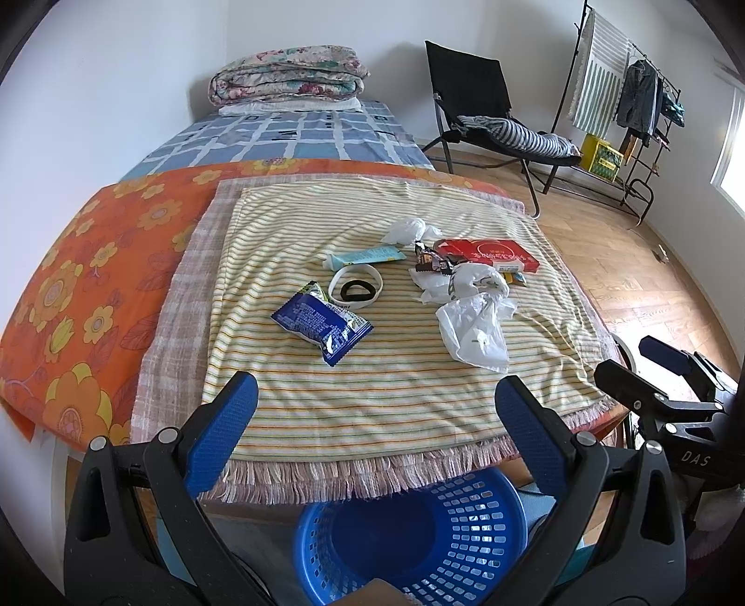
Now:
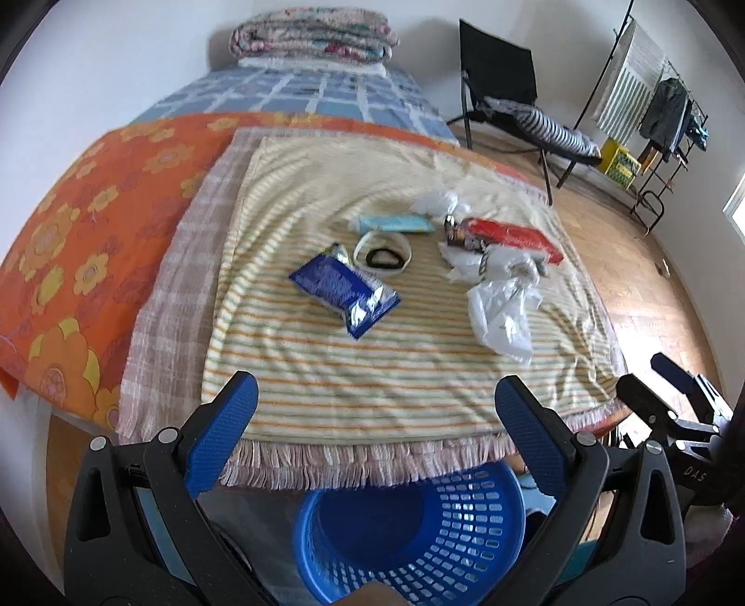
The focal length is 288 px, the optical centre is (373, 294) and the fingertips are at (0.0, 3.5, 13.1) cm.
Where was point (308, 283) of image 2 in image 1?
[288, 320]
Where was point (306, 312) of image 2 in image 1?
[288, 346]
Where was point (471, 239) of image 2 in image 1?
[440, 261]
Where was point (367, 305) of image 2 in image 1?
[341, 335]
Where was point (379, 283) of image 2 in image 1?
[350, 314]
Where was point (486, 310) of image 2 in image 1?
[456, 327]
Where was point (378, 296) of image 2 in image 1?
[351, 326]
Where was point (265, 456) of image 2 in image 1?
[258, 474]
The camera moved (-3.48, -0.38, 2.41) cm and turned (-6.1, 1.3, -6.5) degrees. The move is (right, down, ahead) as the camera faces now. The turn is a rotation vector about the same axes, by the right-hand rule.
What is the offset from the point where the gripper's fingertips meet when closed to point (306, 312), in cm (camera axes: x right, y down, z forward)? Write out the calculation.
In image 1: (288, 346)
Lens distortion: too large to triangulate
Depth: about 25.3 cm
Right of the camera: about -6.1 cm
Down from the camera: about 1.6 cm
From the fingertips = (right, down, depth) - fingertips = (-6.1, 1.6, 25.3) - (0.0, 3.5, 13.1) = (-6.1, -1.9, 12.2) cm
Between the fingers? no
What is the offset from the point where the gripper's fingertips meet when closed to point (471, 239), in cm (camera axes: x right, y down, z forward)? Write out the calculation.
In image 1: (440, 261)
Lens distortion: too large to triangulate
Depth: about 31.0 cm
Right of the camera: about 11.2 cm
Down from the camera: about -6.2 cm
From the fingertips = (right, down, depth) - fingertips = (11.2, -6.2, 31.0) - (0.0, 3.5, 13.1) = (11.2, -9.7, 17.9) cm
Between the fingers? no
